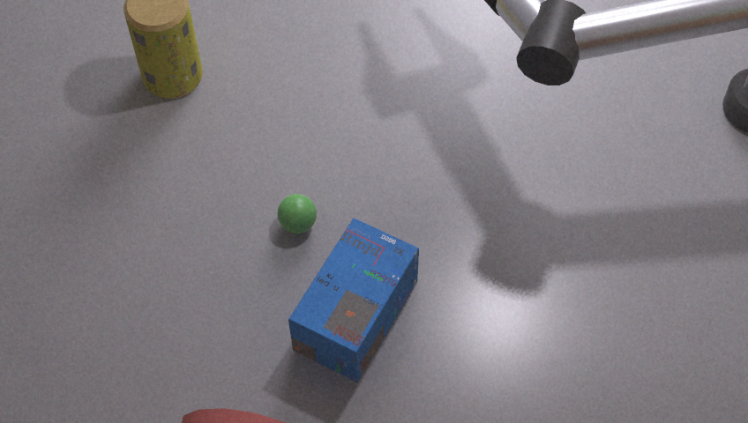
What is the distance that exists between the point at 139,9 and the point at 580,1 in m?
0.500

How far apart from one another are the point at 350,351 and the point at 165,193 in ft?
0.966

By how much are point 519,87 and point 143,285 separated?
457mm

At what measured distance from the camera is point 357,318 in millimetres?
1145

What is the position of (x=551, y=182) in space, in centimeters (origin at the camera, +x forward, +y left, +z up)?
(130.0, -18.5, 3.0)

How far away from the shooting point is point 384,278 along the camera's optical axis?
1165 mm

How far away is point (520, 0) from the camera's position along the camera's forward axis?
3.717 ft

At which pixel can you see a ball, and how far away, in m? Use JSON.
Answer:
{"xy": [296, 213], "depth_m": 1.240}

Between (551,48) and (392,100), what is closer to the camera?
(551,48)

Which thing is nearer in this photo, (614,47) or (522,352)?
(614,47)

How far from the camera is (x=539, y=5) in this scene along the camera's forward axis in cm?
112.4

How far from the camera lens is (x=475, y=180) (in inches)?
51.27

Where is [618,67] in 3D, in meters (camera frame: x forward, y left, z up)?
(1.377, -0.269, 0.159)

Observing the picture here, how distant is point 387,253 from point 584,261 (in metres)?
0.211

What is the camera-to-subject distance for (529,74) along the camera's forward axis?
44.24 inches

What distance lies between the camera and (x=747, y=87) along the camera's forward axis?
1303 millimetres

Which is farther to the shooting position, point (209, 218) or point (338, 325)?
point (209, 218)

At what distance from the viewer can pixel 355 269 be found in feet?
3.842
